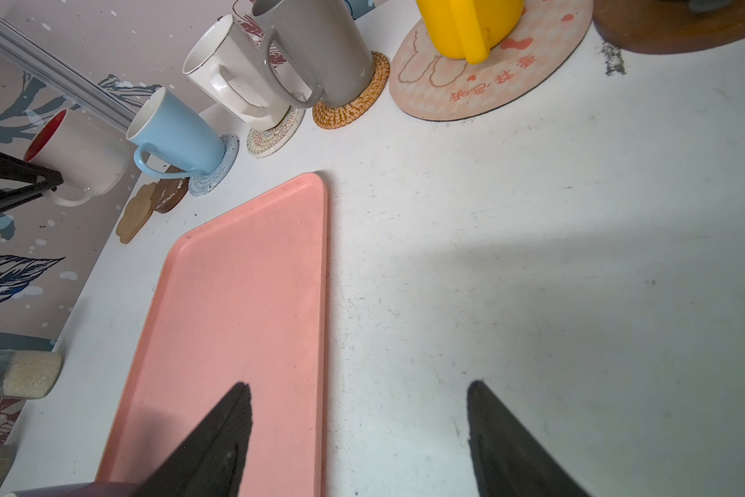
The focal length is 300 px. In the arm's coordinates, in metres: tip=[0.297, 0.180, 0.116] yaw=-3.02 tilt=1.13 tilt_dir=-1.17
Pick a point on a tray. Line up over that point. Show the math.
Tray: pixel (231, 308)
Spot straight below the gripper: (452, 414)
Offset right in the picture: about -0.209 m
Offset up in the picture: about 0.095 m
Picture right, in the arm's axes = (cos(yaw), sin(yaw)) = (cos(-3.02), sin(-3.02)) = (-0.993, -0.121)
Picture up, in the arm's axes = (-sin(yaw), cos(yaw)) = (0.121, -0.993)
Move = offset right * picture right + offset up * picture up = -0.209 * (-0.993, -0.121) + 0.095 * (0.121, -0.993) = (0.219, -0.069) m
Goal = tip + move = (0.297, 0.180) + (0.219, -0.069) = (0.516, 0.111) m
Distance to move = sqrt(0.219^2 + (-0.069)^2) = 0.230 m
Lined up already (within 0.02 m)? 0.230 >= 0.02, so no
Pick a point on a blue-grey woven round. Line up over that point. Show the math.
Blue-grey woven round: pixel (214, 177)
Spot straight below the gripper: (452, 414)
Offset right in the picture: about -0.304 m
Offset up in the picture: about 0.299 m
Picture right, in the arm's axes = (cos(yaw), sin(yaw)) = (cos(-3.02), sin(-3.02)) = (-0.993, -0.121)
Picture up, in the arm's axes = (-sin(yaw), cos(yaw)) = (0.121, -0.993)
Move = offset right * picture right + offset up * picture up = -0.304 * (-0.993, -0.121) + 0.299 * (0.121, -0.993) = (0.338, -0.260) m
Goal = tip + move = (0.297, 0.180) + (0.338, -0.260) = (0.635, -0.080) m
Distance to move = sqrt(0.338^2 + (-0.260)^2) = 0.426 m
Lined up already (within 0.02 m)? 0.426 >= 0.02, so no
